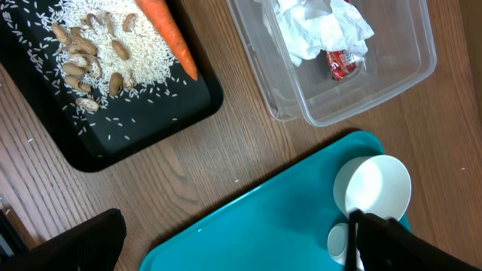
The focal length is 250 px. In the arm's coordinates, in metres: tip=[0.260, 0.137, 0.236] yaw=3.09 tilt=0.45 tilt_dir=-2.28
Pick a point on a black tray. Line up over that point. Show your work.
Black tray: pixel (164, 117)
Going straight down, the gripper lands at: (189, 142)
Gap right in the picture ~ -0.032 m
Gap up in the picture ~ 0.033 m
Picture right, in the arm's axes = (cos(yaw), sin(yaw)) = (cos(3.09), sin(3.09)) = (-0.999, 0.052)
Picture up, in the arm's axes = (-sin(yaw), cos(yaw)) = (-0.052, -0.999)
Move = gap right * picture right + gap up * picture up = -0.032 * (-0.999, 0.052) + 0.033 * (-0.052, -0.999) = (0.030, -0.035) m
New position = tip + move = (0.260, 0.137) + (0.030, -0.035) = (0.290, 0.102) m
Length of the move = sqrt(0.030**2 + (-0.035)**2) = 0.046 m
Lined up to begin with (within 0.02 m)? 0.046 >= 0.02, so no
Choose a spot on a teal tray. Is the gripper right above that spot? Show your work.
Teal tray: pixel (263, 234)
Going straight down, the gripper lands at: (189, 142)
Gap right in the picture ~ 0.109 m
Gap up in the picture ~ -0.146 m
Picture right, in the arm's axes = (cos(yaw), sin(yaw)) = (cos(3.09), sin(3.09)) = (-0.999, 0.052)
Picture up, in the arm's axes = (-sin(yaw), cos(yaw)) = (-0.052, -0.999)
Move = gap right * picture right + gap up * picture up = 0.109 * (-0.999, 0.052) + (-0.146) * (-0.052, -0.999) = (-0.101, 0.152) m
New position = tip + move = (0.260, 0.137) + (-0.101, 0.152) = (0.159, 0.289) m
Length of the move = sqrt((-0.101)**2 + 0.152**2) = 0.182 m
Lined up (within 0.02 m)? 0.182 >= 0.02, so no
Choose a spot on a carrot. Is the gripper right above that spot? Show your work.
Carrot: pixel (164, 22)
Going straight down, the gripper lands at: (189, 142)
Gap right in the picture ~ -0.028 m
Gap up in the picture ~ 0.143 m
Picture right, in the arm's axes = (cos(yaw), sin(yaw)) = (cos(3.09), sin(3.09)) = (-0.999, 0.052)
Picture up, in the arm's axes = (-sin(yaw), cos(yaw)) = (-0.052, -0.999)
Move = gap right * picture right + gap up * picture up = -0.028 * (-0.999, 0.052) + 0.143 * (-0.052, -0.999) = (0.021, -0.144) m
New position = tip + move = (0.260, 0.137) + (0.021, -0.144) = (0.281, -0.007) m
Length of the move = sqrt(0.021**2 + (-0.144)**2) = 0.146 m
Lined up (within 0.02 m)? 0.146 >= 0.02, so no
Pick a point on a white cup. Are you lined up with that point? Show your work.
White cup: pixel (372, 187)
Going straight down, the gripper lands at: (189, 142)
Gap right in the picture ~ 0.297 m
Gap up in the picture ~ -0.083 m
Picture right, in the arm's axes = (cos(yaw), sin(yaw)) = (cos(3.09), sin(3.09)) = (-0.999, 0.052)
Picture up, in the arm's axes = (-sin(yaw), cos(yaw)) = (-0.052, -0.999)
Move = gap right * picture right + gap up * picture up = 0.297 * (-0.999, 0.052) + (-0.083) * (-0.052, -0.999) = (-0.292, 0.098) m
New position = tip + move = (0.260, 0.137) + (-0.292, 0.098) = (-0.032, 0.235) m
Length of the move = sqrt((-0.292)**2 + 0.098**2) = 0.308 m
Lined up (within 0.02 m)? 0.308 >= 0.02, so no
